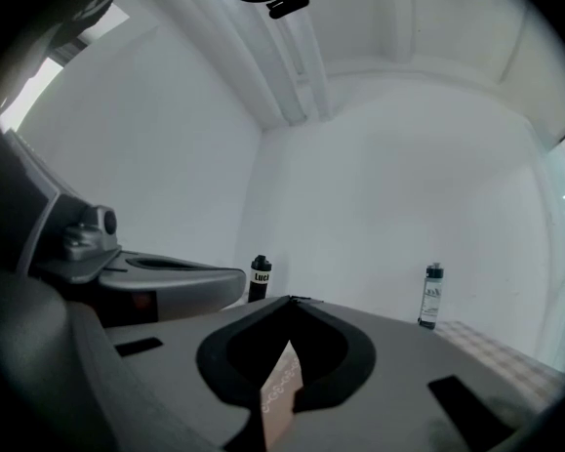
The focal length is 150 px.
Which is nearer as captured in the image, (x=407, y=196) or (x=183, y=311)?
(x=183, y=311)

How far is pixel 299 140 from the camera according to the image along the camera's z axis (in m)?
0.855

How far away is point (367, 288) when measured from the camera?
1.767 feet

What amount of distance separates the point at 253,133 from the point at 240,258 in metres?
0.838

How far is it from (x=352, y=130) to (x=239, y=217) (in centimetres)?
86.0

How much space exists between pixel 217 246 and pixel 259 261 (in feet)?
1.024

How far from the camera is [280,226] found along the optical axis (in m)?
0.772

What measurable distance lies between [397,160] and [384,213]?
0.988 feet

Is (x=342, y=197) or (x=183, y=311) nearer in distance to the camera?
(x=183, y=311)

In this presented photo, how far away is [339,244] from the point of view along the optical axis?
63.0 centimetres

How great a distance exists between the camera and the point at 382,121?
65.2 centimetres

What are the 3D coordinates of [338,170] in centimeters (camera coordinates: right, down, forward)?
(28.8, -29.1, 70.6)

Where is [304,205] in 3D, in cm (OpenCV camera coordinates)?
(11.5, -10.5, 73.9)

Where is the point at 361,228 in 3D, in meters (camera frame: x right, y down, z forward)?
(0.351, 0.014, 0.602)

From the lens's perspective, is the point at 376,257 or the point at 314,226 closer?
the point at 376,257

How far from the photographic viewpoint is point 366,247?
0.577 m

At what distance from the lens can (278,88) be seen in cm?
66.6

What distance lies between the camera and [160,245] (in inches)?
19.91

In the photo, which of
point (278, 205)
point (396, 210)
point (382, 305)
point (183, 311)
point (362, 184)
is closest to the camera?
point (183, 311)

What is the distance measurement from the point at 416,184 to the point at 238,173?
0.961 m

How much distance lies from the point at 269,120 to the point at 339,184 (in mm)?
703

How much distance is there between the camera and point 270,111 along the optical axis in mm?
849

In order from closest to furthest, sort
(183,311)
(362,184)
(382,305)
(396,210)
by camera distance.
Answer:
1. (183,311)
2. (382,305)
3. (396,210)
4. (362,184)
